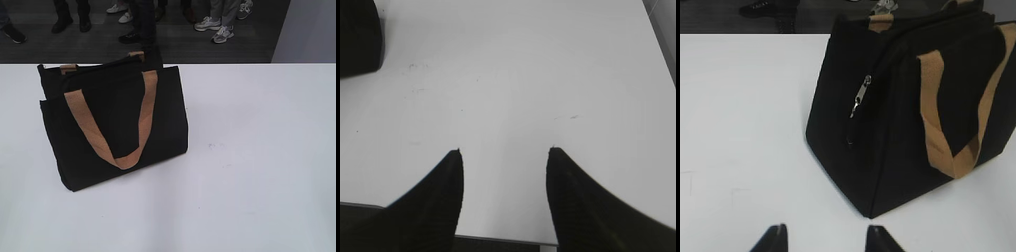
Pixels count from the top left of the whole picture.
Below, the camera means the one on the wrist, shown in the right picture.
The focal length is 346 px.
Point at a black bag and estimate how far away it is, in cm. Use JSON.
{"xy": [904, 125], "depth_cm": 31.9}
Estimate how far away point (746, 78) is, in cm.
57.6
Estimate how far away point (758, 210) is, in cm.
41.2
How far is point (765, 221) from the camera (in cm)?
40.2
